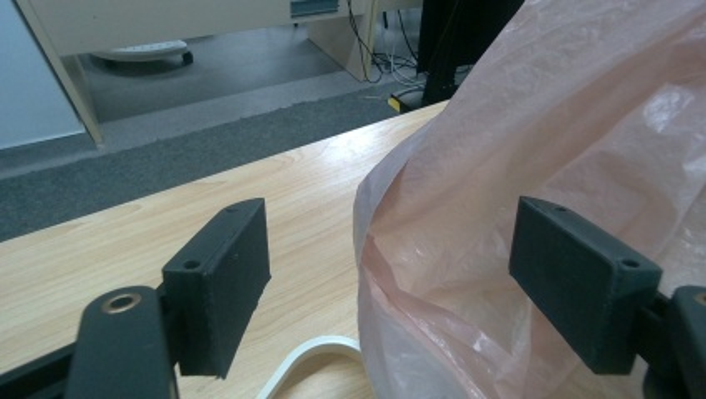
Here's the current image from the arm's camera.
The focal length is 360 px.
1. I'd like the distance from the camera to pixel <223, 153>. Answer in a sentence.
Pixel <223, 153> appears at a camera distance of 52.3 inches.
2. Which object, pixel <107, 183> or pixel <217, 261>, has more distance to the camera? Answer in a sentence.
Between pixel <107, 183> and pixel <217, 261>, the more distant from the lens is pixel <107, 183>.
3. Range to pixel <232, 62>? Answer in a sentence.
In camera coordinates, pixel <232, 62> has a depth of 71.4 inches.
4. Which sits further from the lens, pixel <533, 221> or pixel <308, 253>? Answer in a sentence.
Measured from the camera, the farther of pixel <308, 253> and pixel <533, 221> is pixel <308, 253>.
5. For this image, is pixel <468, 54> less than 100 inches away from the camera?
Yes
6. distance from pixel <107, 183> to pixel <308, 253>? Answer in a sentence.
Between pixel <107, 183> and pixel <308, 253>, the distance is 45.0 inches.
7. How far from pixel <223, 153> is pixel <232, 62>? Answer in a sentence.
A straight line from pixel <232, 62> to pixel <223, 153> would be 28.6 inches long.
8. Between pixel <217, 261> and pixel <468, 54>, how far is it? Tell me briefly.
Straight-line distance, pixel <468, 54> to pixel <217, 261>: 68.4 inches.
